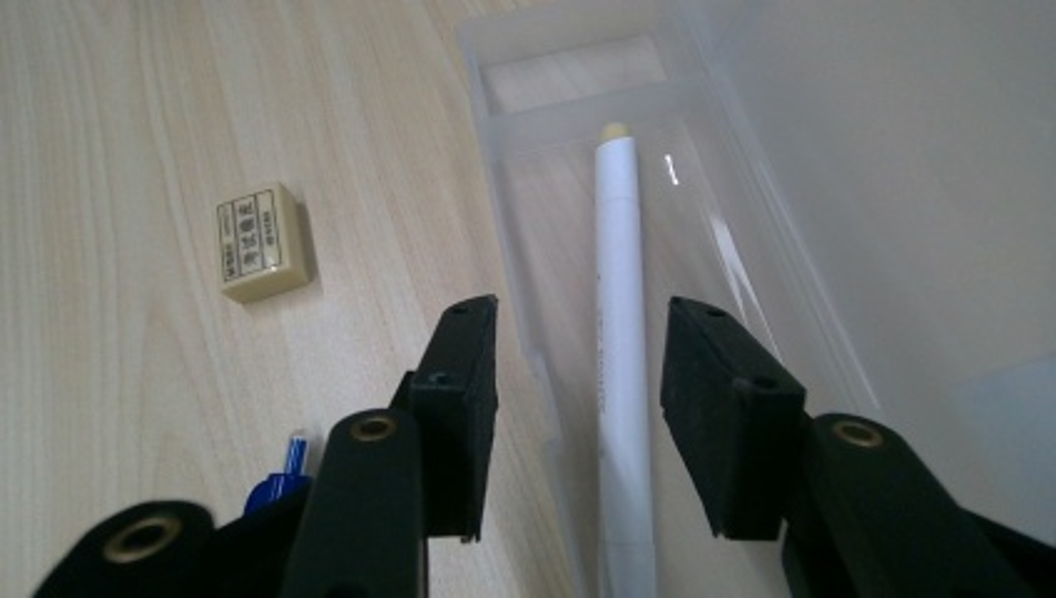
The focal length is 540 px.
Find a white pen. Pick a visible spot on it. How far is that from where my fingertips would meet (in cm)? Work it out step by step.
Where the fingertips would meet: pixel (570, 330), depth ≈ 11.2 cm
White pen: pixel (626, 492), depth ≈ 12.7 cm
Ahead = object depth - fingertip depth = 12.7 - 11.2 = 1.5 cm
Right of the fingertips ≈ 1.4 cm
Down from the fingertips ≈ 3.9 cm
Total distance = √(ahead² + right² + down²) = √(1.5² + 1.4² + 3.9²) = 4.4 cm
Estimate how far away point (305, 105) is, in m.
0.20
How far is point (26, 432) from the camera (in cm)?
15.6
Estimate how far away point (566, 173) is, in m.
0.18
